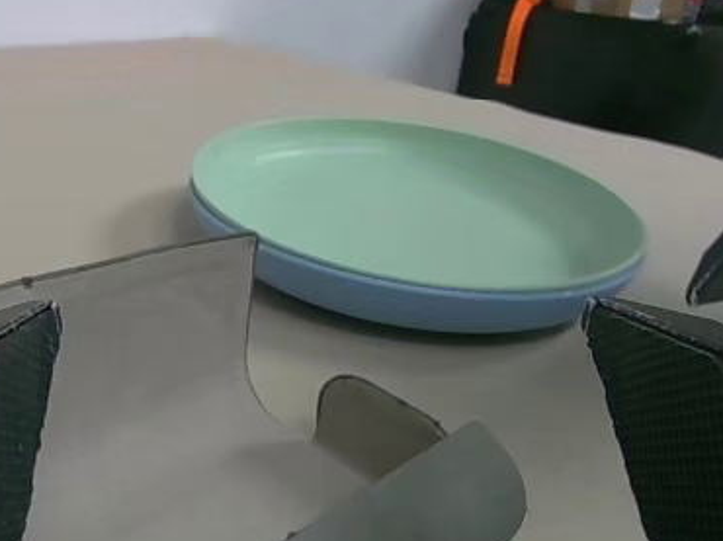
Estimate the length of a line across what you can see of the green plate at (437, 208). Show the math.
Real span ≈ 19.2 cm
Opposite edges: (193, 167), (644, 243)
Apparent span = √((644 − 193)² + (243 − 167)²) = 457 px
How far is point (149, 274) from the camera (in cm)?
19.5
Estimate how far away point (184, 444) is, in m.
0.208
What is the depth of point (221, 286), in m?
0.213
